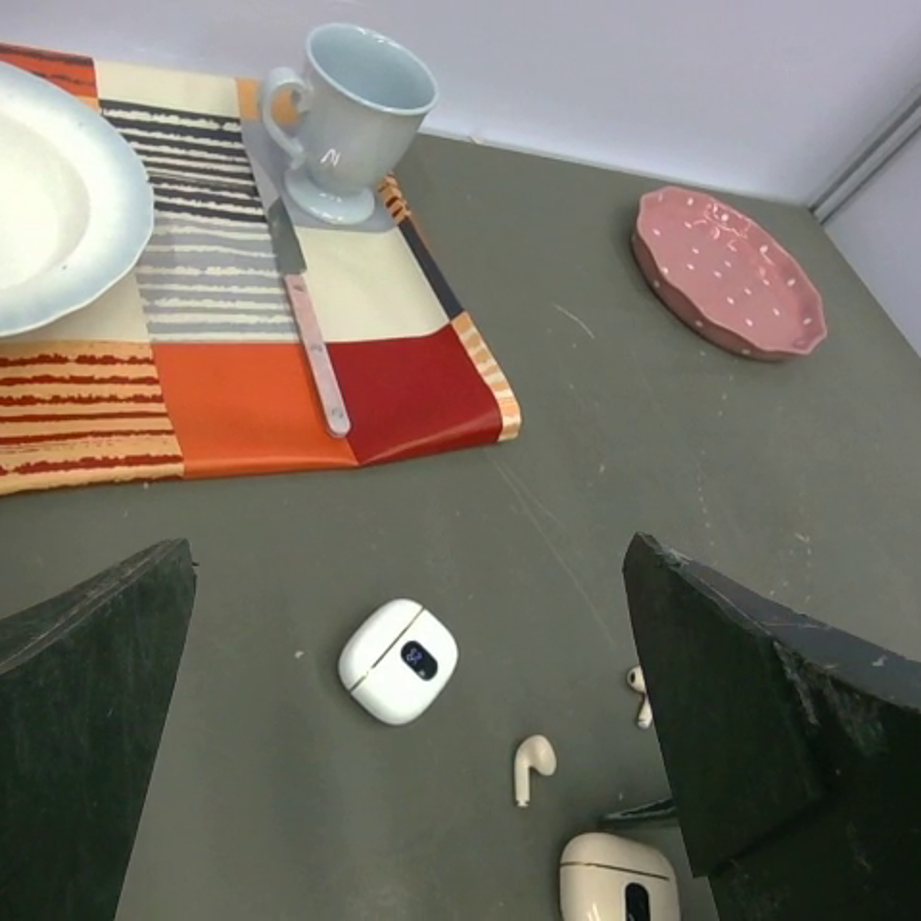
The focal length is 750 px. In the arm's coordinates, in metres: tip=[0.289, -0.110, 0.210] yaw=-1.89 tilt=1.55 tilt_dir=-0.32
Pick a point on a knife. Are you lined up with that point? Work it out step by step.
Knife: at (290, 263)
Spot straight below the gripper: (227, 799)
Gap right in the picture ≈ -0.013 m, ignoring height (the point only appears right of the landing spot because of the viewpoint)
Gap up in the picture ≈ 0.305 m
Picture right, in the arm's axes = (cos(yaw), sin(yaw)) = (cos(-1.89), sin(-1.89)) = (-0.314, -0.949)
Picture up, in the arm's axes = (-sin(yaw), cos(yaw)) = (0.949, -0.314)
Move = gap right × picture right + gap up × picture up = -0.013 × (-0.314, -0.949) + 0.305 × (0.949, -0.314) = (0.294, -0.083) m
New position = tip + move = (0.289, -0.110) + (0.294, -0.083) = (0.583, -0.193) m
Length of the move = √(0.294² + (-0.083)²) = 0.305 m
Lined up (within 0.02 m)? 0.305 ≥ 0.02, so no
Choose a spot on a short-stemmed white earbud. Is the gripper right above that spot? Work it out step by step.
Short-stemmed white earbud: at (534, 756)
Spot straight below the gripper: (227, 799)
Gap right in the picture ≈ 0.134 m
Gap up in the picture ≈ 0.029 m
Picture right, in the arm's axes = (cos(yaw), sin(yaw)) = (cos(-1.89), sin(-1.89)) = (-0.314, -0.949)
Picture up, in the arm's axes = (-sin(yaw), cos(yaw)) = (0.949, -0.314)
Move = gap right × picture right + gap up × picture up = 0.134 × (-0.314, -0.949) + 0.029 × (0.949, -0.314) = (-0.015, -0.136) m
New position = tip + move = (0.289, -0.110) + (-0.015, -0.136) = (0.274, -0.246) m
Length of the move = √((-0.015)² + (-0.136)²) = 0.137 m
Lined up (within 0.02 m)? 0.137 ≥ 0.02, so no
